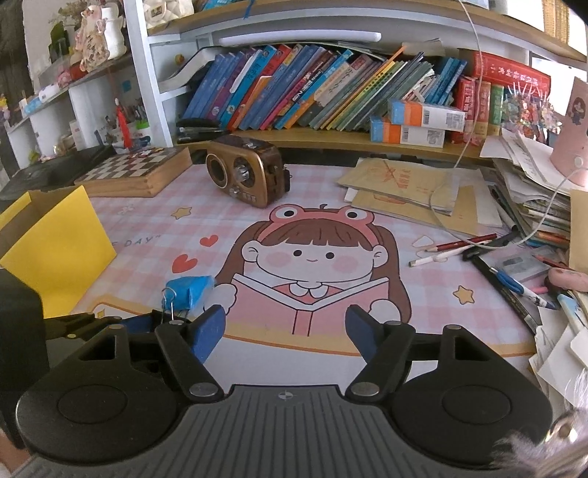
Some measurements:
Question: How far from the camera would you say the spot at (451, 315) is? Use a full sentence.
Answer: Measured from the camera, the spot at (451, 315) is 0.218 meters away.

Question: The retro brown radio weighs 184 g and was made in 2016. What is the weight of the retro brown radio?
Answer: The retro brown radio weighs 184 g.

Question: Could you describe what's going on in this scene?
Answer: A cluttered desk is covered with a pink checked mat showing a cartoon girl reading an open book. A row of books leans along a shelf at the back, with a retro brown radio and a checkered board in front of it. Papers, pens and pencils are piled on the right, and dark gripper parts fill the bottom of the view.

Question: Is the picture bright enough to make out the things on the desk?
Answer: Yes, it's well lit.

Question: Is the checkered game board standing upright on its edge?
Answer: No, it's lying flat.

